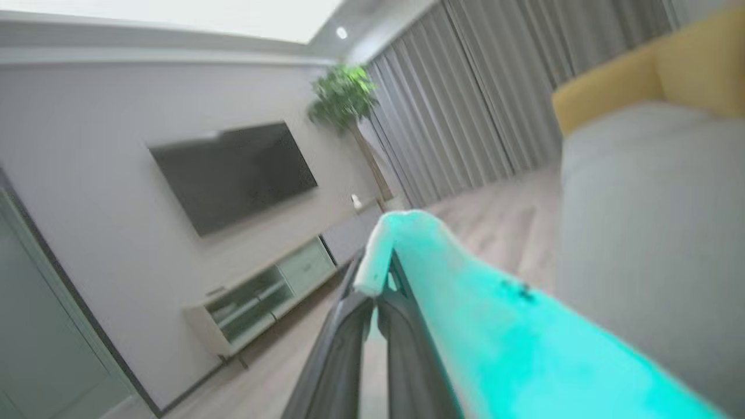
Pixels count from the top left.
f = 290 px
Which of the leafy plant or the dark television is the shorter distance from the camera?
the dark television
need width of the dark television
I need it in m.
0.70 m
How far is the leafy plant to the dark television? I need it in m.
1.47 m
